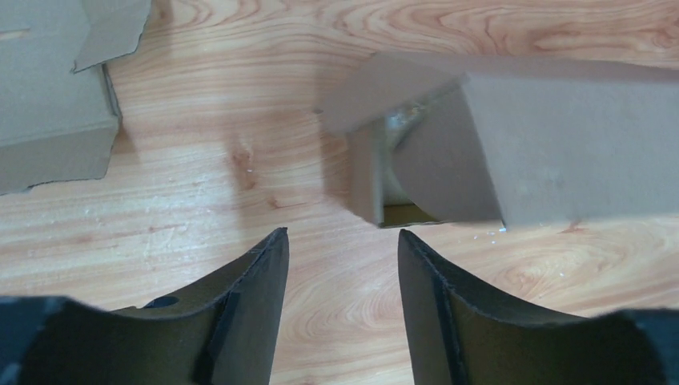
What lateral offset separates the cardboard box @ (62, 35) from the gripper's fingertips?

Approximately 155mm to the left.

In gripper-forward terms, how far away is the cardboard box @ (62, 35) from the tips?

Approximately 107mm.

